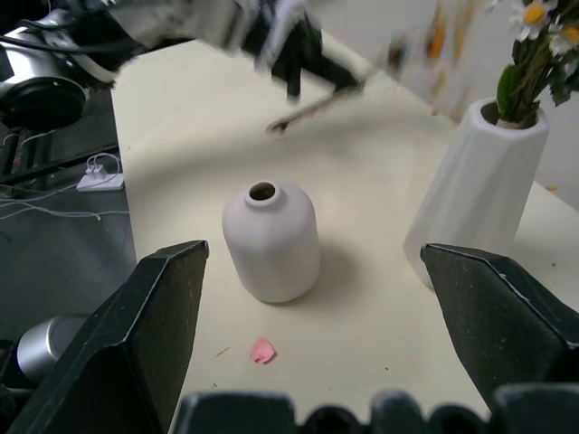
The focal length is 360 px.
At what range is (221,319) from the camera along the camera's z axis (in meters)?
0.287

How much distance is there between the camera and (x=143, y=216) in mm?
380

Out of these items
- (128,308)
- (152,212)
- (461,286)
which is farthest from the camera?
(152,212)

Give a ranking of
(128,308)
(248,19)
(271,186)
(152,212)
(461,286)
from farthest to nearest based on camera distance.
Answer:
(152,212) > (248,19) > (271,186) > (461,286) > (128,308)

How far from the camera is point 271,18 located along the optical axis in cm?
31.2

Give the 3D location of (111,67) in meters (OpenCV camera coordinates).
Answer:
(-0.162, -0.140, 0.331)

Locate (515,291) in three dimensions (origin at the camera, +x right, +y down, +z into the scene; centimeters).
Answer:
(4.4, 1.4, 6.7)

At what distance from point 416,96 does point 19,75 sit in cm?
44.4

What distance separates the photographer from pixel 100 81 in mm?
339

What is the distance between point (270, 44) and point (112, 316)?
311 millimetres

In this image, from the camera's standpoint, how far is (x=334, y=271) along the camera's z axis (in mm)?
310

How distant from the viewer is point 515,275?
0.071m

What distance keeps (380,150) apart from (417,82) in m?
0.159

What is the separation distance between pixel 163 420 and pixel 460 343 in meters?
0.068

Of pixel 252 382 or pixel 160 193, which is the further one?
pixel 160 193

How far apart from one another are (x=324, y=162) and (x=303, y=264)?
177 mm

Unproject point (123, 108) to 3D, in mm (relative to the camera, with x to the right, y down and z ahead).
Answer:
(-247, -165, 545)

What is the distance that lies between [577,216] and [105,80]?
0.462 meters

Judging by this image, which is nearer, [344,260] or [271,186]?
[271,186]

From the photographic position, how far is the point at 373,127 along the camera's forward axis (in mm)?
447

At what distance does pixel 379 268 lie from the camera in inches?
12.14

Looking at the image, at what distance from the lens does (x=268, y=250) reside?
0.243 m

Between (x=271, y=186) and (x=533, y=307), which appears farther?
(x=271, y=186)
